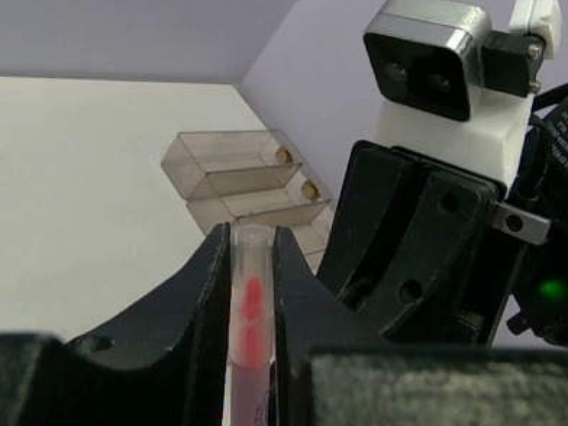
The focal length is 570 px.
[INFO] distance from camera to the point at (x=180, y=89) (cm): 99.0
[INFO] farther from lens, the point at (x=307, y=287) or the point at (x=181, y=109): point at (x=181, y=109)
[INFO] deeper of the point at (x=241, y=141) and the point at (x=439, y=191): point at (x=241, y=141)
